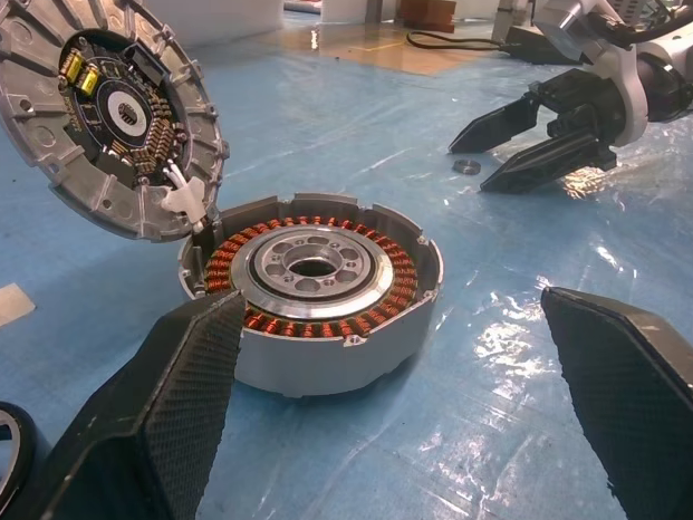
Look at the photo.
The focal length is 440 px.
The distance from the camera to the spot at (422, 93) is 51cm.
The distance between the camera and the spot at (229, 333) comes out to 9cm.
The distance from the camera to the spot at (562, 461) is 13cm.
The spot at (229, 333) and the spot at (388, 74) are 57cm apart.
In this photo, of the spot at (592, 83) and the spot at (154, 374), the one closer to the camera is the spot at (154, 374).
Looking through the camera, the spot at (388, 74) is about 59cm away.
From the lens, the spot at (39, 113) is about 12cm away.
The distance separating the spot at (592, 83) and the spot at (562, 461) is roughly 26cm.
